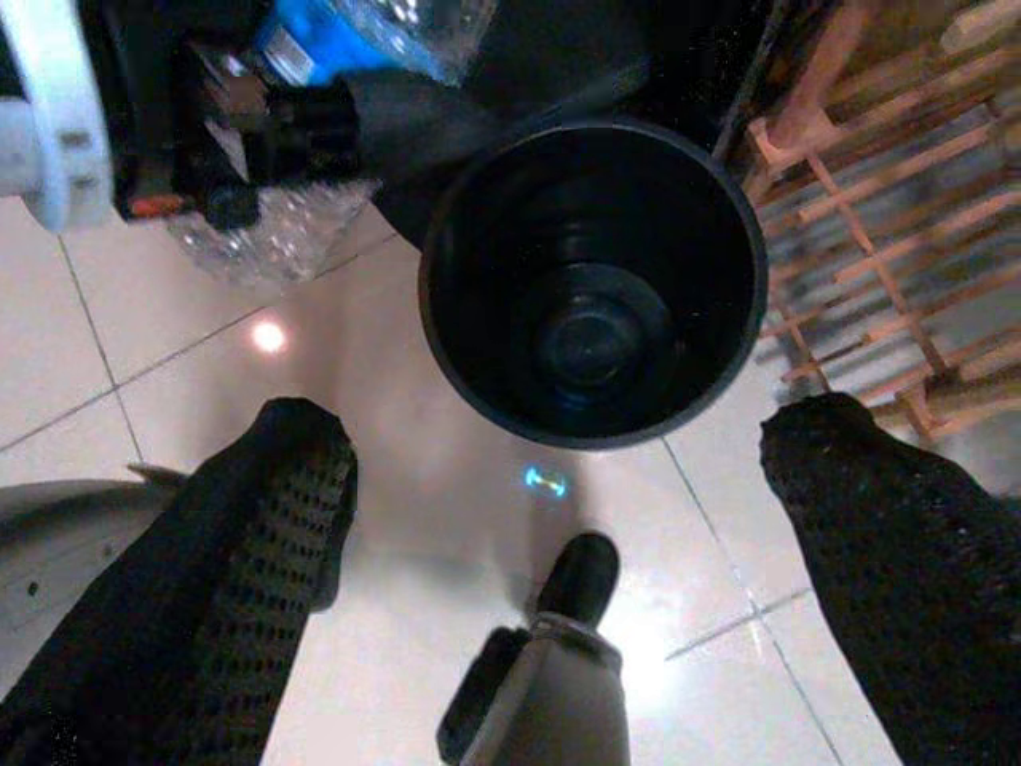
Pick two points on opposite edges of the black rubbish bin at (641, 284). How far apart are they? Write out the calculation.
Physical size ≈ 23.4 cm
Opposite edges: (420, 284), (766, 284)
Apparent size = 766 - 420 = 346 px
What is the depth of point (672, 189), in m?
0.49
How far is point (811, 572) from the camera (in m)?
0.09
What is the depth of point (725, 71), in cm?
39.5
